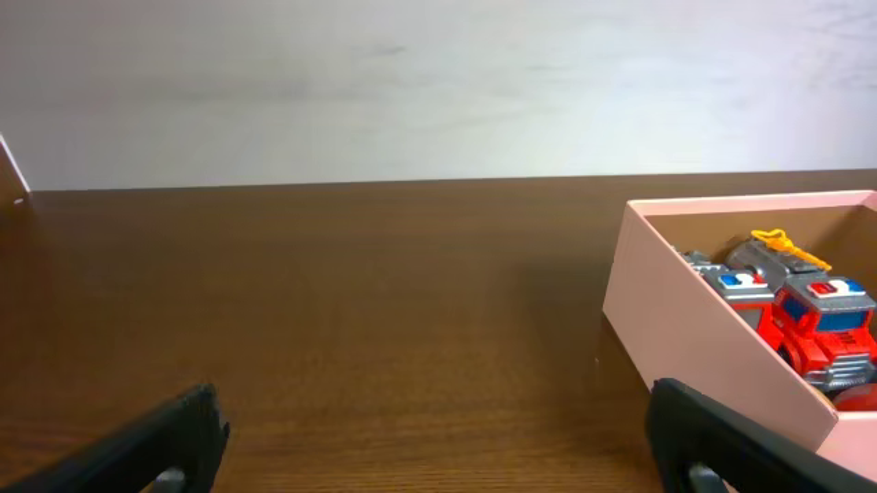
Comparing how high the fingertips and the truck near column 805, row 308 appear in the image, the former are lower.
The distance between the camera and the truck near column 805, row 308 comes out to 276mm.
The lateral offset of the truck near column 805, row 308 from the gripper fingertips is 228mm right.
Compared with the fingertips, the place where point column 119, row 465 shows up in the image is lower.
